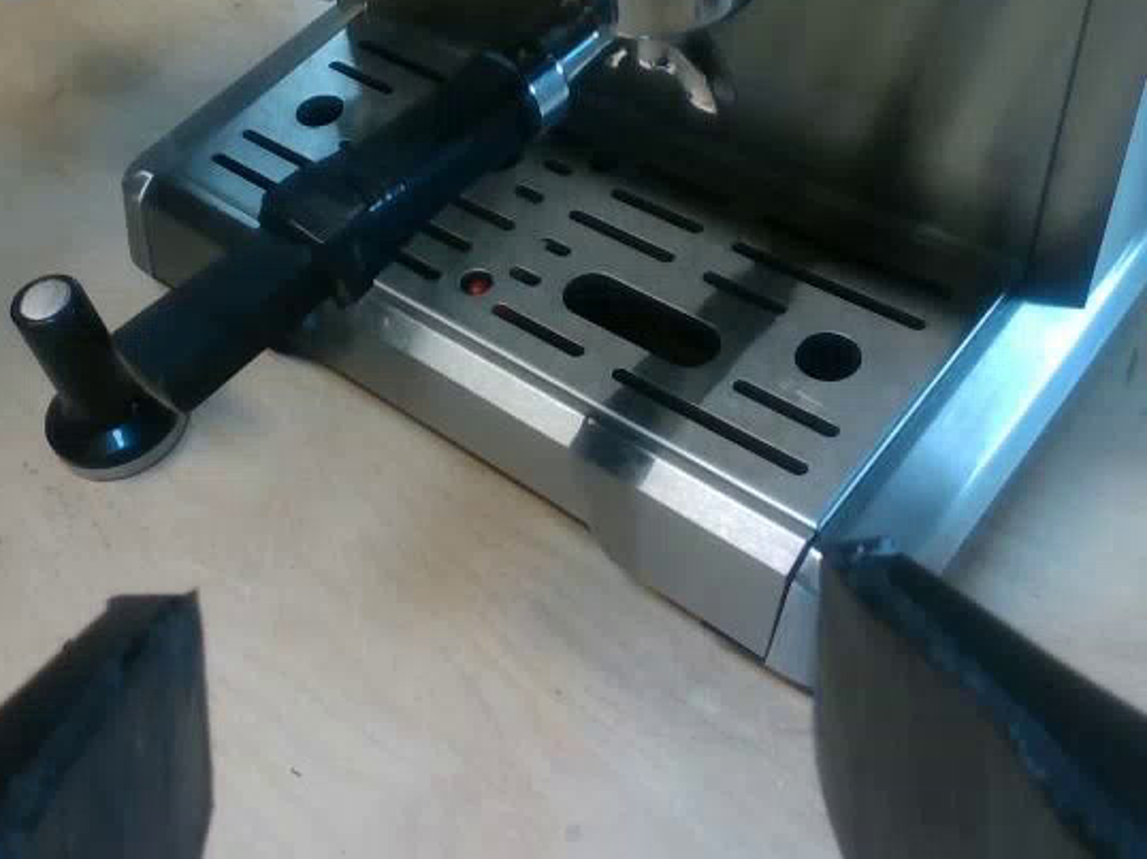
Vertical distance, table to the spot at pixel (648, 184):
5.6 centimeters.
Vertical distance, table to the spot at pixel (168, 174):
5.7 centimeters.
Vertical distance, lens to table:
36.2 centimeters.
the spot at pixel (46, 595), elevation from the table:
0.0 centimeters.
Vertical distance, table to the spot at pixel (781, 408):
5.5 centimeters.
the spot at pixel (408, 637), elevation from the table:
0.0 centimeters.
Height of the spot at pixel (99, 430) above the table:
1.6 centimeters.
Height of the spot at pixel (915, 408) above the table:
5.7 centimeters.
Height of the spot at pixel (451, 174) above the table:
15.3 centimeters.
